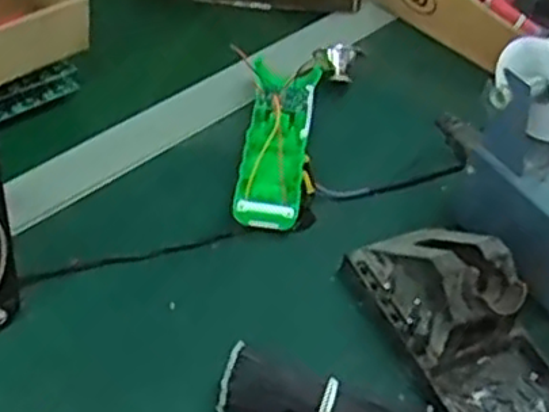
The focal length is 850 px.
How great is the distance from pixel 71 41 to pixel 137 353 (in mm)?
232

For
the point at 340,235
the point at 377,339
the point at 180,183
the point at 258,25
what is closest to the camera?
the point at 377,339

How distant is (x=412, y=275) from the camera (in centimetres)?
48.9

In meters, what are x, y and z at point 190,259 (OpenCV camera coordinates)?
(-0.053, 0.033, 0.537)

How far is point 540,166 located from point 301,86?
0.185m

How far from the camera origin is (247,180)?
1.870ft

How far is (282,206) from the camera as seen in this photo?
1.810 feet

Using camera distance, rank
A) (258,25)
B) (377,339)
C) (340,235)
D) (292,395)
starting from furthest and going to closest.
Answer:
(258,25) > (340,235) > (377,339) > (292,395)

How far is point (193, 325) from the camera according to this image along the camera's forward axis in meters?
0.516

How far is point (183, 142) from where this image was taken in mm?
655

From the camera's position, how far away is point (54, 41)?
0.585 meters

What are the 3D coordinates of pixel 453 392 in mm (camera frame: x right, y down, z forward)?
(102, 106, 495)

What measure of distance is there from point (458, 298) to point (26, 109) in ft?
1.115

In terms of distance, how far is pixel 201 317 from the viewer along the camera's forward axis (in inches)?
20.42

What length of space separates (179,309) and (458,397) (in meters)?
0.170

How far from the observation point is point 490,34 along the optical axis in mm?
692

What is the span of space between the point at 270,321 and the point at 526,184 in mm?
179

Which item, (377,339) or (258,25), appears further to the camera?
(258,25)

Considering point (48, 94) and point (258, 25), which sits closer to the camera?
point (48, 94)

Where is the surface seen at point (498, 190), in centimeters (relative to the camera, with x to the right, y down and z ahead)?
(14.0, -1.0, 53.2)

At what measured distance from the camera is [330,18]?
75.1 cm

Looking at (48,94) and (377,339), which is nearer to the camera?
(377,339)

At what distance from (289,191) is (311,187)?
2.5 centimetres
